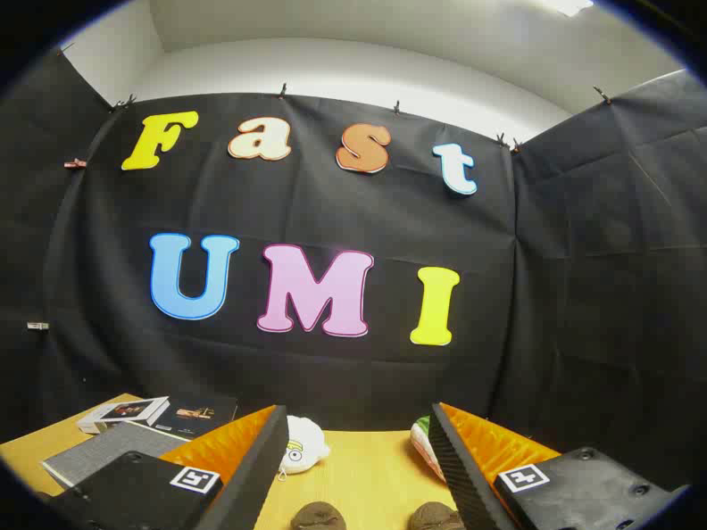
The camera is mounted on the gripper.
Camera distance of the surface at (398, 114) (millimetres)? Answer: 1108 mm
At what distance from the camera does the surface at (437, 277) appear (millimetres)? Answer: 1019 mm
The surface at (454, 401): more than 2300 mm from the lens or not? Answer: No
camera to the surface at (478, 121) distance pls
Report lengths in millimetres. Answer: 1292 mm
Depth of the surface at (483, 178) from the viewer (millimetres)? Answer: 1140 mm
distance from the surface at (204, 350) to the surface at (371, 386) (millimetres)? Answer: 576 mm
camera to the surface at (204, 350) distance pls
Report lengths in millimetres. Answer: 825 mm
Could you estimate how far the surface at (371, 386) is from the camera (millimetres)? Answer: 908 mm
